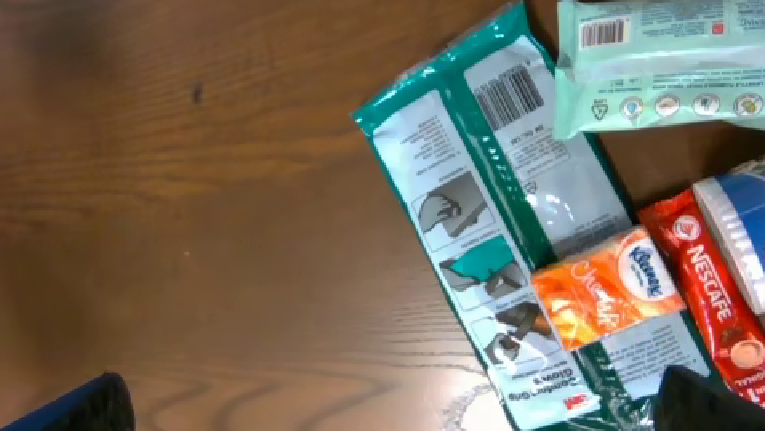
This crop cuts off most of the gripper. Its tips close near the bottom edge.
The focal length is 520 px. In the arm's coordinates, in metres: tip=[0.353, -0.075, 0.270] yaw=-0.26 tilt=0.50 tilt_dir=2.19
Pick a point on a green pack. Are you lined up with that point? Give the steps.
Green pack: at (517, 244)
Spot straight below the gripper: (543, 234)
Offset right in the picture: about -0.016 m
Offset up in the picture: about -0.006 m
Picture right, in the arm's axes = (cos(yaw), sin(yaw)) = (cos(-0.26), sin(-0.26)) = (0.966, -0.257)
Picture up, in the arm's axes = (-sin(yaw), cos(yaw)) = (0.257, 0.966)
Move = offset right * picture right + offset up * picture up = -0.016 * (0.966, -0.257) + (-0.006) * (0.257, 0.966) = (-0.017, -0.002) m
Target = tip + move = (0.353, -0.075) + (-0.017, -0.002) = (0.336, -0.077) m
Length of the move = sqrt((-0.017)^2 + (-0.002)^2) = 0.017 m
Lined up (within 0.02 m)? 0.017 < 0.02, so yes
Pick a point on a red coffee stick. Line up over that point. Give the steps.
Red coffee stick: at (717, 308)
Spot straight below the gripper: (543, 234)
Offset right in the picture: about 0.101 m
Offset up in the picture: about -0.037 m
Picture right, in the arm's axes = (cos(yaw), sin(yaw)) = (cos(-0.26), sin(-0.26)) = (0.966, -0.257)
Picture up, in the arm's axes = (-sin(yaw), cos(yaw)) = (0.257, 0.966)
Move = offset right * picture right + offset up * picture up = 0.101 * (0.966, -0.257) + (-0.037) * (0.257, 0.966) = (0.088, -0.062) m
Target = tip + move = (0.353, -0.075) + (0.088, -0.062) = (0.441, -0.137) m
Length of the move = sqrt(0.088^2 + (-0.062)^2) = 0.108 m
Lined up before moving (within 0.02 m)? 0.108 >= 0.02, so no
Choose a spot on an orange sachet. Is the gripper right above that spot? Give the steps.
Orange sachet: at (605, 282)
Spot straight below the gripper: (543, 234)
Offset right in the picture: about 0.039 m
Offset up in the picture: about -0.022 m
Picture right, in the arm's axes = (cos(yaw), sin(yaw)) = (cos(-0.26), sin(-0.26)) = (0.966, -0.257)
Picture up, in the arm's axes = (-sin(yaw), cos(yaw)) = (0.257, 0.966)
Move = offset right * picture right + offset up * picture up = 0.039 * (0.966, -0.257) + (-0.022) * (0.257, 0.966) = (0.032, -0.031) m
Target = tip + move = (0.353, -0.075) + (0.032, -0.031) = (0.385, -0.106) m
Length of the move = sqrt(0.032^2 + (-0.031)^2) = 0.045 m
Lined up (within 0.02 m)? 0.045 >= 0.02, so no
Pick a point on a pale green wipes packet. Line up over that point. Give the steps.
Pale green wipes packet: at (685, 68)
Spot straight below the gripper: (543, 234)
Offset right in the picture: about 0.074 m
Offset up in the picture: about 0.099 m
Picture right, in the arm's axes = (cos(yaw), sin(yaw)) = (cos(-0.26), sin(-0.26)) = (0.966, -0.257)
Picture up, in the arm's axes = (-sin(yaw), cos(yaw)) = (0.257, 0.966)
Move = offset right * picture right + offset up * picture up = 0.074 * (0.966, -0.257) + 0.099 * (0.257, 0.966) = (0.097, 0.077) m
Target = tip + move = (0.353, -0.075) + (0.097, 0.077) = (0.450, 0.002) m
Length of the move = sqrt(0.097^2 + 0.077^2) = 0.124 m
Lined up before moving (within 0.02 m)? 0.124 >= 0.02, so no
